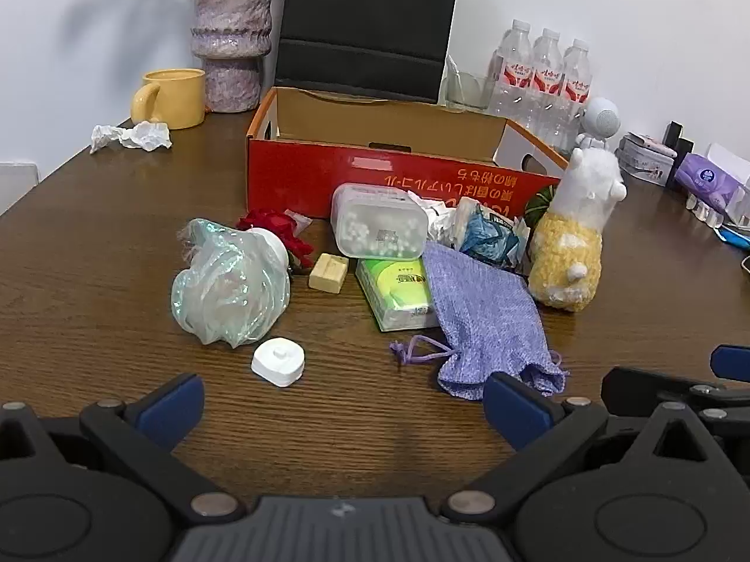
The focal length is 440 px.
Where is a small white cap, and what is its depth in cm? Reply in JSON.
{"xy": [279, 363], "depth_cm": 23.8}
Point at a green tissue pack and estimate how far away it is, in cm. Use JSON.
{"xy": [397, 292], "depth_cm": 28.4}
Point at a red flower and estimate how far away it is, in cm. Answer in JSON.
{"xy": [279, 224], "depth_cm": 30.7}
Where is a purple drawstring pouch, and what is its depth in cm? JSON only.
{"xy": [488, 321], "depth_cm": 27.1}
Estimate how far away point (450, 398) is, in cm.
24.2
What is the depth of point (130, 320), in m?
0.26
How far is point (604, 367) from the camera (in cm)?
27.6
